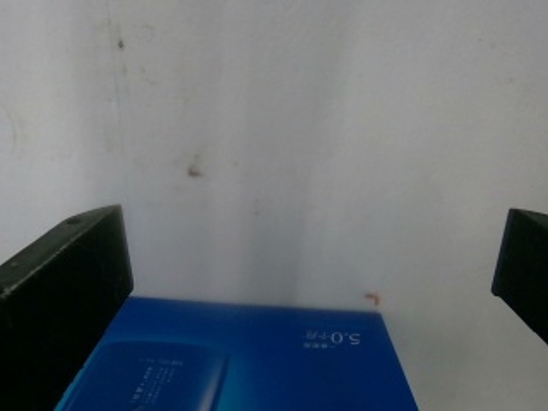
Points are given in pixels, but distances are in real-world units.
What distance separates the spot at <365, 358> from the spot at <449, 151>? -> around 12.2 cm
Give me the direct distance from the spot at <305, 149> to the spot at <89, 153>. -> around 12.3 cm
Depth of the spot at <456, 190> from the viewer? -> around 21.4 cm
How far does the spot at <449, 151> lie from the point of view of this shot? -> around 20.7 cm
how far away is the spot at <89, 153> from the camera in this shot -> around 21.2 cm
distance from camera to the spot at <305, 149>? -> around 20.8 cm
